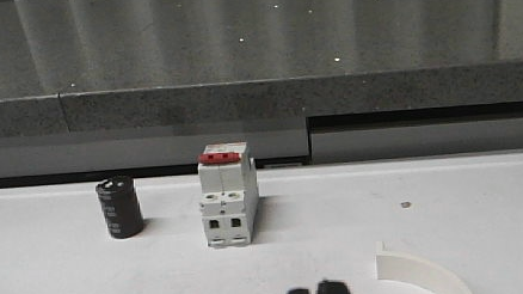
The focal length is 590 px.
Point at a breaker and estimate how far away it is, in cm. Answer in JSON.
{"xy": [226, 165], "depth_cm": 46.4}
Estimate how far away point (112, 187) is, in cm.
49.2
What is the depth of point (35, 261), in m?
0.489
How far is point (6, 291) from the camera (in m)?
0.457
